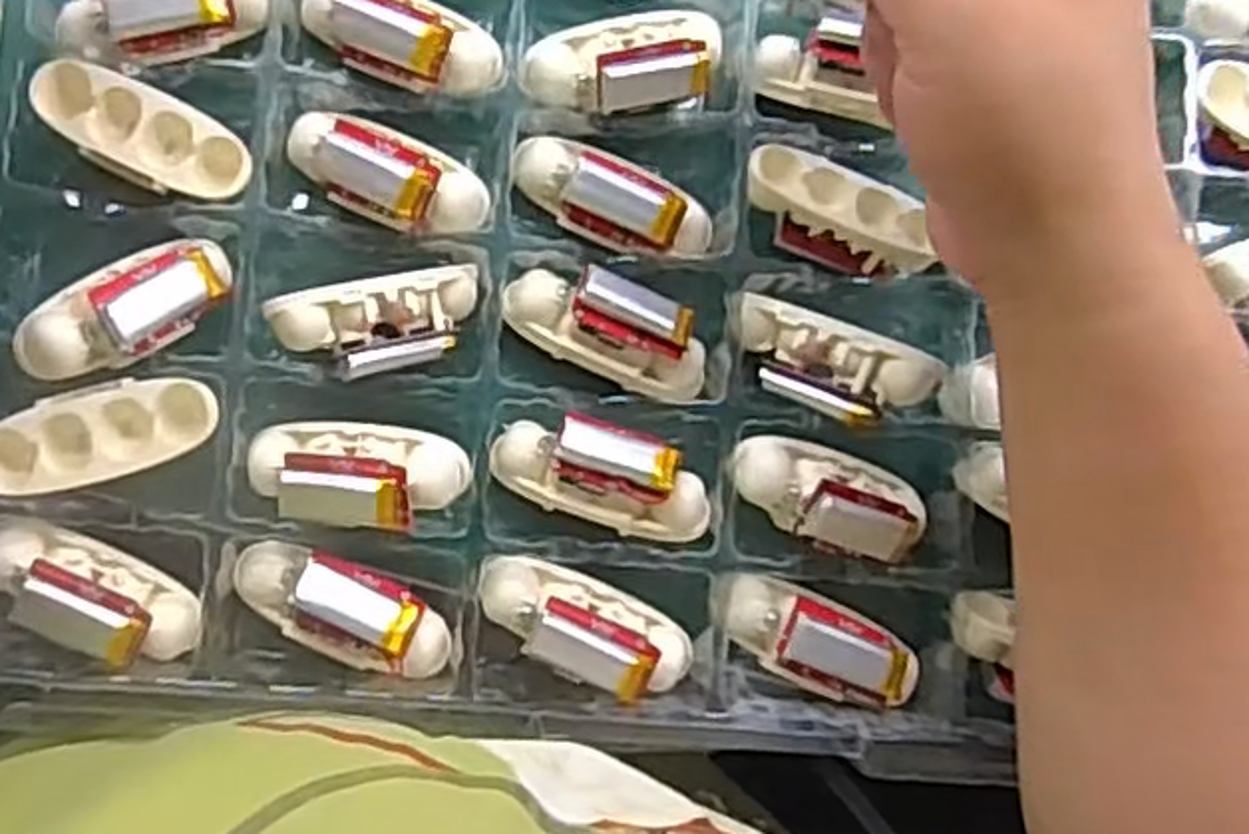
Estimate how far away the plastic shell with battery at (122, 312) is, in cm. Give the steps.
Endpoints: (16, 361), (231, 265)
Real span ≈ 6.5 cm
Apparent span = √((231 − 16)² + (361 − 265)²) = 235 px
Focal length ≈ 1220 px
Distance from the camera = focal length × real span / apparent span = 1220 × 6.5 / 235 = 33.7 cm
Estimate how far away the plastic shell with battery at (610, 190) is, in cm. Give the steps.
Endpoints: (513, 156), (708, 249)
Real span ≈ 6.6 cm
Apparent span = √((708 − 513)² + (249 − 156)²) = 216 px
Distance from the camera = focal length × real span / apparent span = 1220 × 6.6 / 216 = 37.3 cm
